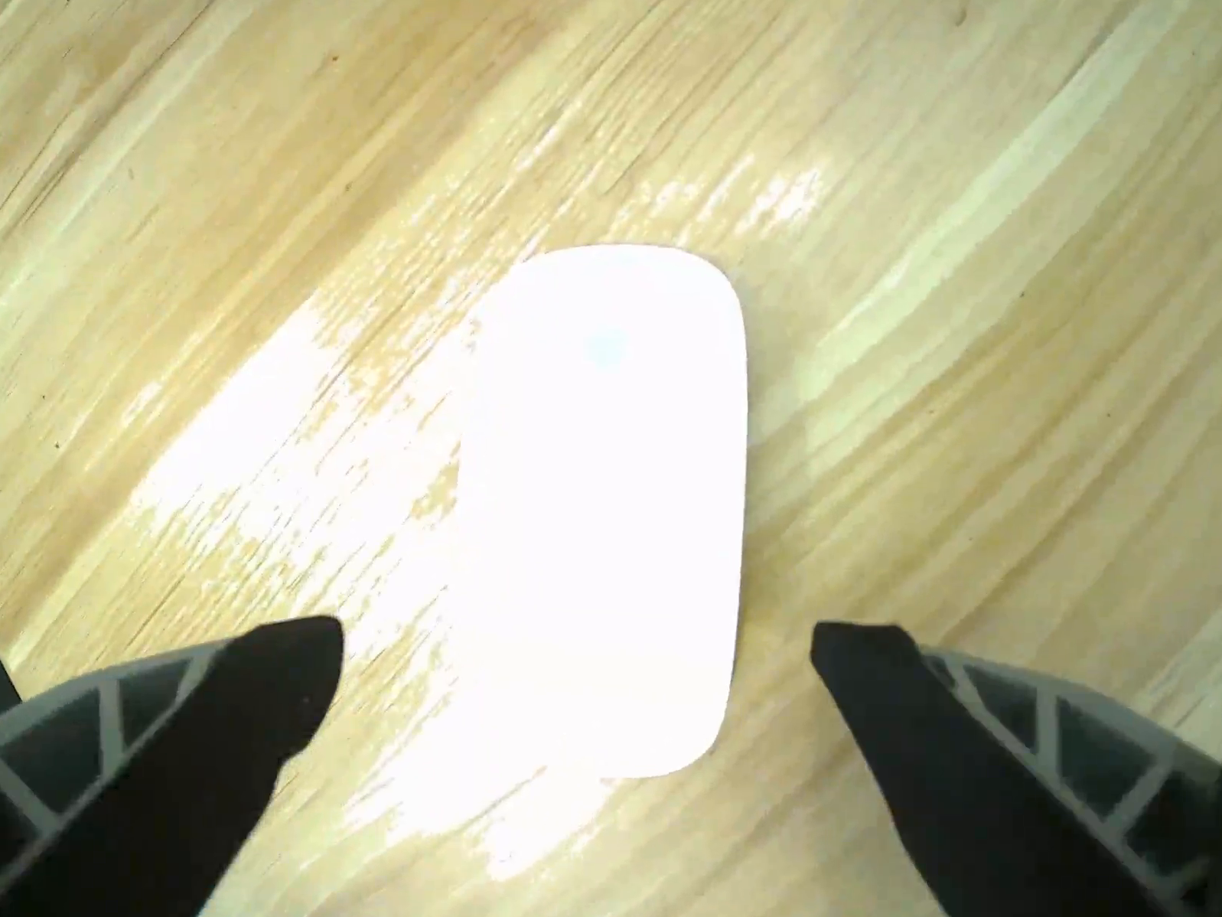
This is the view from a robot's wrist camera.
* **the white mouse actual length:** 11.3 centimetres
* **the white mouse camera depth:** 15.2 centimetres
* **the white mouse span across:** 6.0 centimetres
